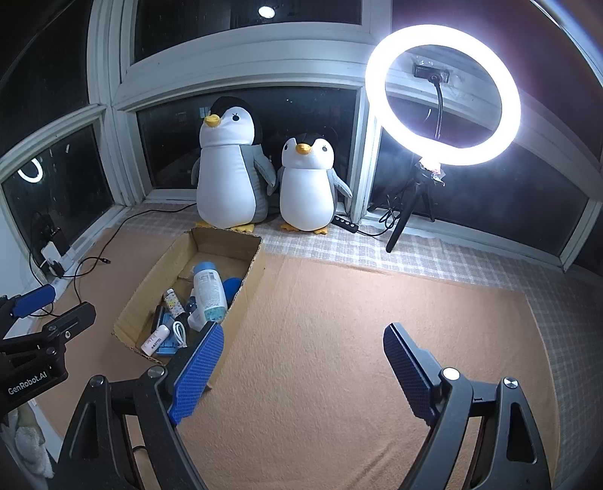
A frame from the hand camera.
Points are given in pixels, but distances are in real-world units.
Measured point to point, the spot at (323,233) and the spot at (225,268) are 9.0 in apart.
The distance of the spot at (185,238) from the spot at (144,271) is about 5.0 in.
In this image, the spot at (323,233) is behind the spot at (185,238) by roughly 4.1 in.
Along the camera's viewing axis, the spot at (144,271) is 16.5 in out.
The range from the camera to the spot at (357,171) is 18.8 in.
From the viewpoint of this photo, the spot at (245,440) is 8.7 in away.
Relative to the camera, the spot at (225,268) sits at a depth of 16.7 in.
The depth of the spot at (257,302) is 14.9 in.
